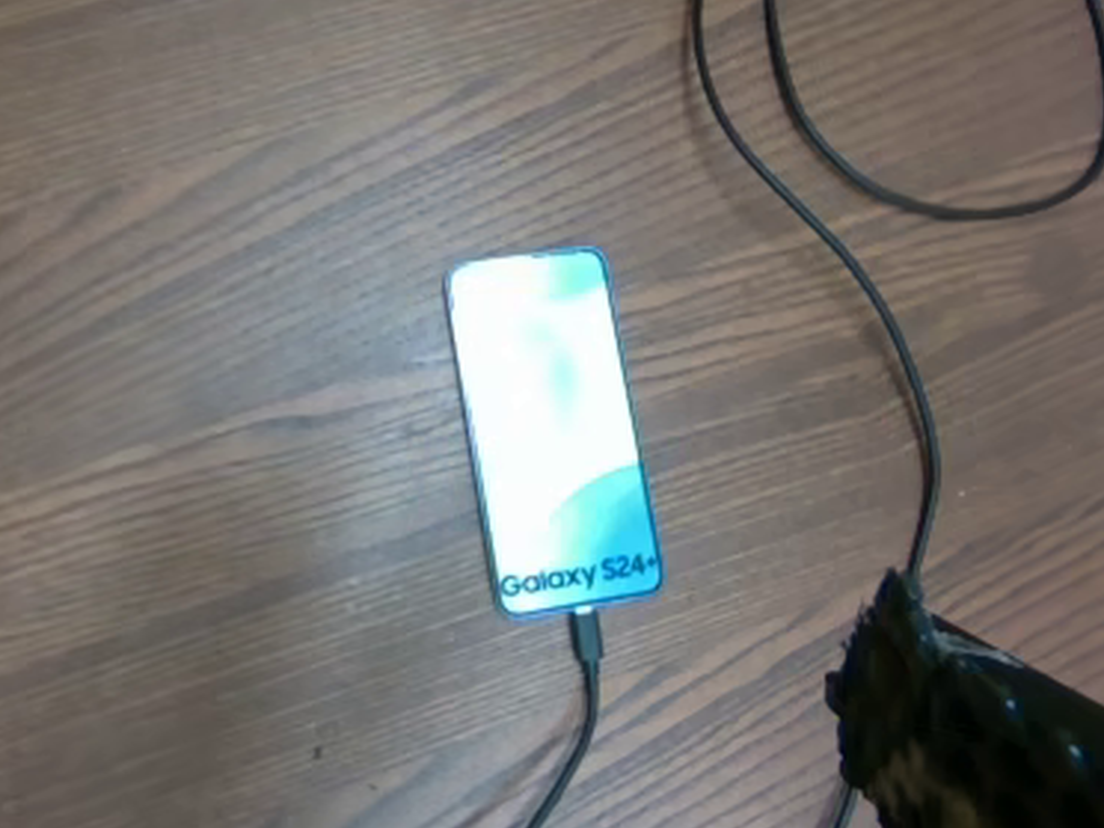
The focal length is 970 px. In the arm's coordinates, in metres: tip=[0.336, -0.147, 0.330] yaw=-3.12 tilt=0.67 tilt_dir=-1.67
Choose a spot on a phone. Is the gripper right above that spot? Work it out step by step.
Phone: pixel (568, 517)
Going straight down, the gripper lands at: (328, 542)
Error right in the picture: about 0.105 m
Error up in the picture: about 0.012 m
Picture right, in the arm's axes = (cos(yaw), sin(yaw)) = (cos(-3.12), sin(-3.12)) = (-1.000, -0.022)
Picture up, in the arm's axes = (-sin(yaw), cos(yaw)) = (0.022, -1.000)
Move = error right * picture right + error up * picture up = 0.105 * (-1.000, -0.022) + 0.012 * (0.022, -1.000) = (-0.105, -0.014) m
New position = tip + move = (0.336, -0.147) + (-0.105, -0.014) = (0.231, -0.161) m
Length of the move = sqrt((-0.105)^2 + (-0.014)^2) = 0.106 m
Lined up (within 0.02 m)? 0.106 >= 0.02, so no
